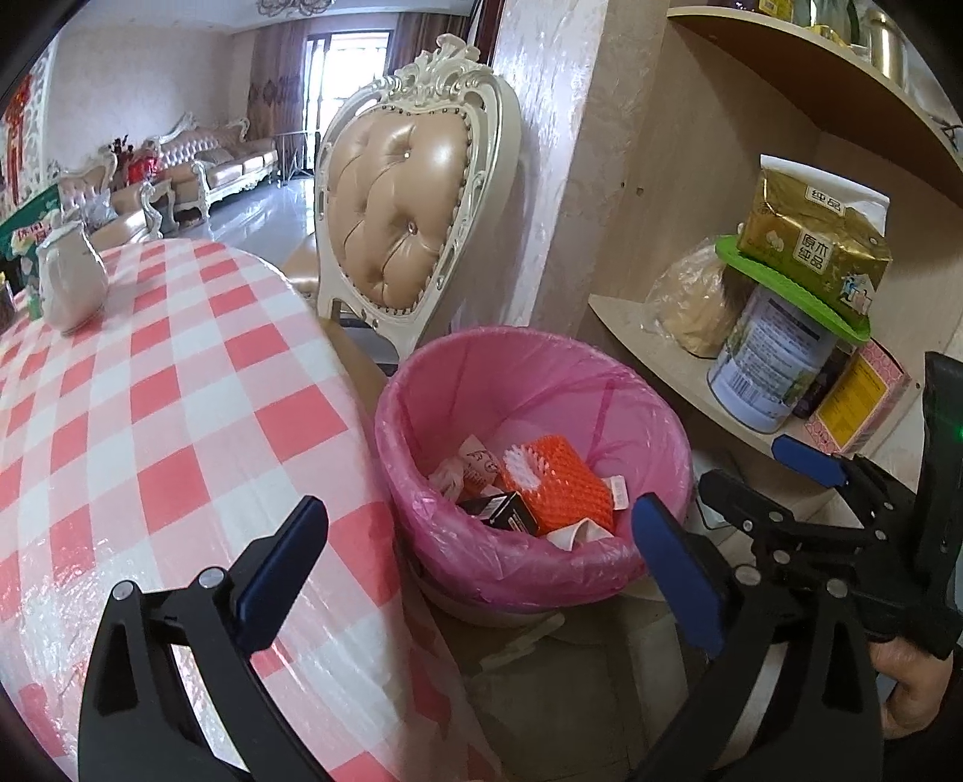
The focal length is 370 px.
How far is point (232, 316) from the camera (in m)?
0.326
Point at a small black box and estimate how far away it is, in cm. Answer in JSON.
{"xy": [506, 512], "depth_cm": 25.8}
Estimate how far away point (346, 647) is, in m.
0.144
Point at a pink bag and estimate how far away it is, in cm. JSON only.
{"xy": [542, 560], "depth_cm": 17.3}
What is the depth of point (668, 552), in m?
0.084
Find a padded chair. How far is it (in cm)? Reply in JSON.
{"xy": [404, 229], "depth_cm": 53.6}
